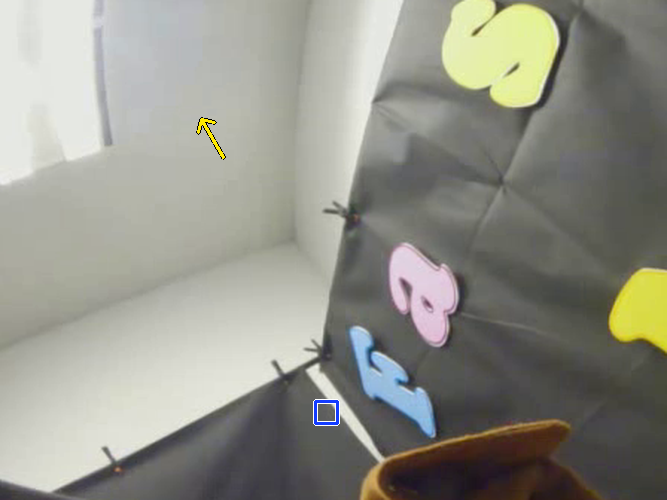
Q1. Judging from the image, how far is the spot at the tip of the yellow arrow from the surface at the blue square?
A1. ~5.1 feet

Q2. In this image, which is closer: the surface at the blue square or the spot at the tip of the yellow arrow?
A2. the surface at the blue square

